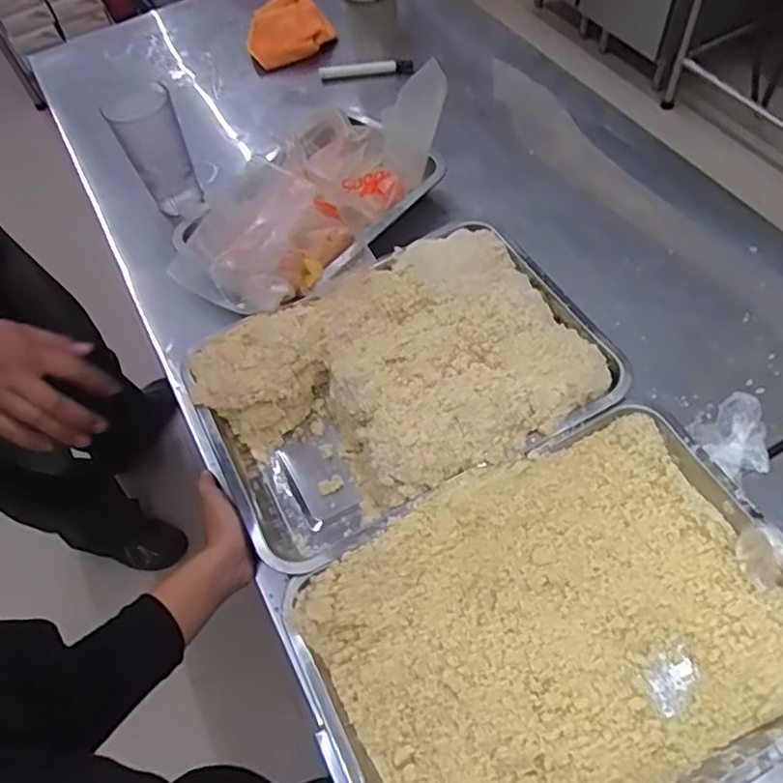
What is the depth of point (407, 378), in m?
0.597
